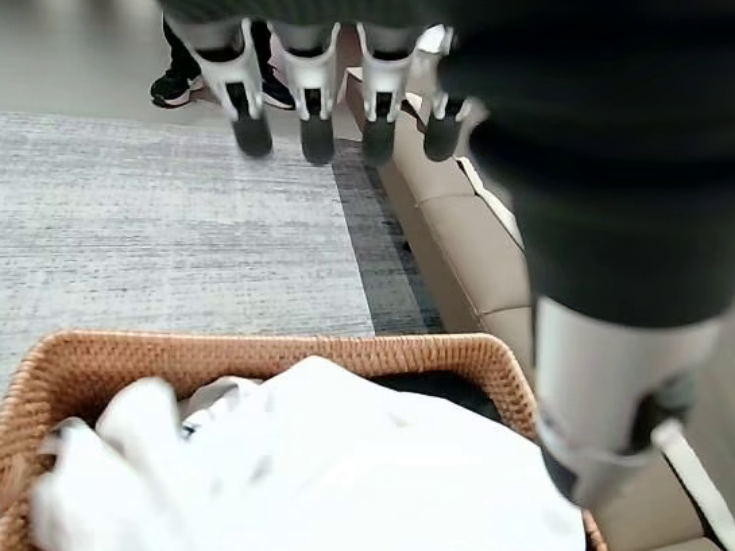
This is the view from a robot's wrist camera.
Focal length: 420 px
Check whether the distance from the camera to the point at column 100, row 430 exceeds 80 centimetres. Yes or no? No
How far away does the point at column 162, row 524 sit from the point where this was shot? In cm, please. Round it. 26 centimetres
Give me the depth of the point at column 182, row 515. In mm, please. 266 millimetres
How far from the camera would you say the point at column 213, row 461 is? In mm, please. 295 millimetres
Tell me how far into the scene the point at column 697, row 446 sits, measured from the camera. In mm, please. 336 millimetres
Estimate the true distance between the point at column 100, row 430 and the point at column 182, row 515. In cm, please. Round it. 11 centimetres
